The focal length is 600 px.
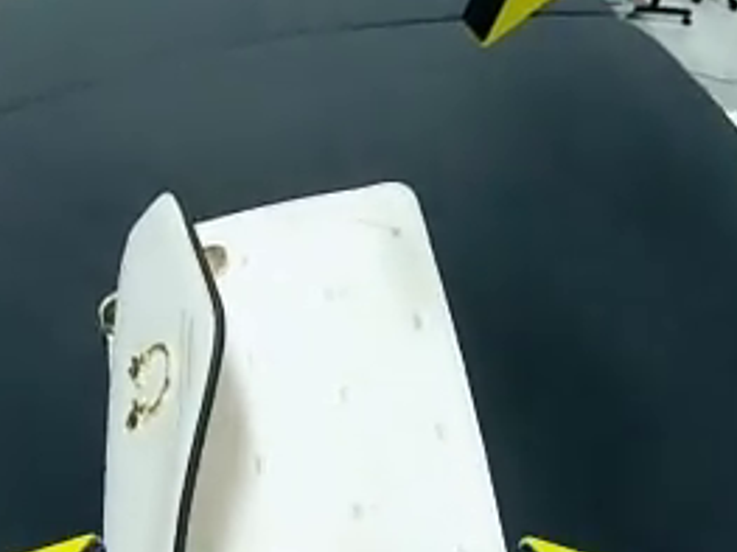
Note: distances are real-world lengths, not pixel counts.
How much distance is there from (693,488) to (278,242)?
0.753 ft

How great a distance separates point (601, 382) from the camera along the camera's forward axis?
278 mm

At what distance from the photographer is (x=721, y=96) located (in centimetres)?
174.8

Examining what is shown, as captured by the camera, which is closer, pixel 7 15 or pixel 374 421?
pixel 374 421

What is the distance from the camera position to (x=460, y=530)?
0.596 ft

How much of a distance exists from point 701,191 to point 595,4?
260 millimetres

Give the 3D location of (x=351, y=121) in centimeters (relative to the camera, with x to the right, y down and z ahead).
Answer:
(-1.0, -10.5, 39.6)

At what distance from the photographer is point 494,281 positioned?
0.314 metres

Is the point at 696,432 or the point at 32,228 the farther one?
the point at 32,228

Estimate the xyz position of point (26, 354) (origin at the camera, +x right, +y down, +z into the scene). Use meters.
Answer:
(-0.190, 0.040, 0.290)

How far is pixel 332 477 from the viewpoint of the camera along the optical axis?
19.7 cm

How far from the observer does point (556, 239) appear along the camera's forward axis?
0.332 meters

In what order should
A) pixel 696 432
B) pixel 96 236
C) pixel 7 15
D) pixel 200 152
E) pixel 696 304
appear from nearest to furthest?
pixel 696 432 < pixel 696 304 < pixel 96 236 < pixel 200 152 < pixel 7 15

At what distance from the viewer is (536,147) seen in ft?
1.247

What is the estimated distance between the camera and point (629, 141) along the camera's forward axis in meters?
0.388

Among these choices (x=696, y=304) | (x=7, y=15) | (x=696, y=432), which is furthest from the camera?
(x=7, y=15)

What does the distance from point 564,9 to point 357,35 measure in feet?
0.673

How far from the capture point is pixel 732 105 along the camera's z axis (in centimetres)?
172.6

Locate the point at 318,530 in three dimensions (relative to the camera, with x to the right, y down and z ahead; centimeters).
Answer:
(-1.6, 8.5, 18.5)

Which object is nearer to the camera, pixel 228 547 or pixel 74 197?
pixel 228 547

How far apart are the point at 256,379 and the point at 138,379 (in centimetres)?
4.5

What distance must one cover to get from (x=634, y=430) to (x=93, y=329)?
287 millimetres

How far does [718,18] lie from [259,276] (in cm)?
272.8
